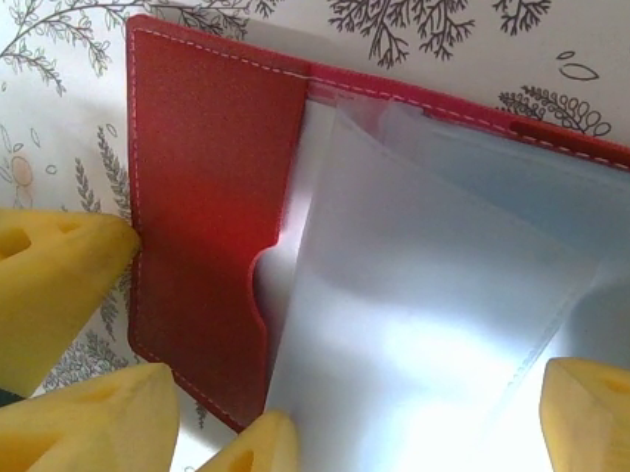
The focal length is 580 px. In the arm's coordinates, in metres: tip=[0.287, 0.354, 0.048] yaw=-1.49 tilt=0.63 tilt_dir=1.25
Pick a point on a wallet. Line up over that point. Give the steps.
Wallet: pixel (366, 241)
Going straight down, the gripper lands at: (421, 333)
Offset right in the picture ~ -0.012 m
Offset up in the picture ~ 0.017 m
Picture right, in the arm's axes = (cos(yaw), sin(yaw)) = (cos(-1.49), sin(-1.49)) = (0.081, -0.997)
Picture up, in the arm's axes = (-sin(yaw), cos(yaw)) = (0.997, 0.081)
Move = offset right * picture right + offset up * picture up = -0.012 * (0.081, -0.997) + 0.017 * (0.997, 0.081) = (0.016, 0.013) m
New position = tip + move = (0.287, 0.354) + (0.016, 0.013) = (0.303, 0.367) m
Length of the move = sqrt(0.016**2 + 0.013**2) = 0.021 m
Lined up to begin with (within 0.02 m)? 0.021 >= 0.02, so no
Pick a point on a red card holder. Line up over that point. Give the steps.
Red card holder: pixel (216, 102)
Going straight down, the gripper lands at: (421, 333)
Offset right in the picture ~ -0.057 m
Offset up in the picture ~ 0.042 m
Picture right, in the arm's axes = (cos(yaw), sin(yaw)) = (cos(-1.49), sin(-1.49)) = (0.081, -0.997)
Picture up, in the arm's axes = (-sin(yaw), cos(yaw)) = (0.997, 0.081)
Move = offset right * picture right + offset up * picture up = -0.057 * (0.081, -0.997) + 0.042 * (0.997, 0.081) = (0.037, 0.060) m
New position = tip + move = (0.287, 0.354) + (0.037, 0.060) = (0.324, 0.414) m
Length of the move = sqrt(0.037**2 + 0.060**2) = 0.070 m
Lined up to begin with (within 0.02 m)? 0.070 >= 0.02, so no
